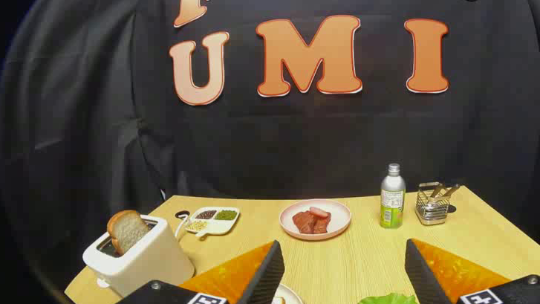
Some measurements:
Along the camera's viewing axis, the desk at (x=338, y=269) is 45.7 cm out.
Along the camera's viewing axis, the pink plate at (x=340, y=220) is 64.5 cm out.
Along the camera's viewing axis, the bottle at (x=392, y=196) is 52.6 cm out.
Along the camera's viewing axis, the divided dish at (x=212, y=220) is 71.1 cm out.
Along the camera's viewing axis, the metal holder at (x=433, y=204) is 51.0 cm out.
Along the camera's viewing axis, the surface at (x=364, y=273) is 42.6 cm out.
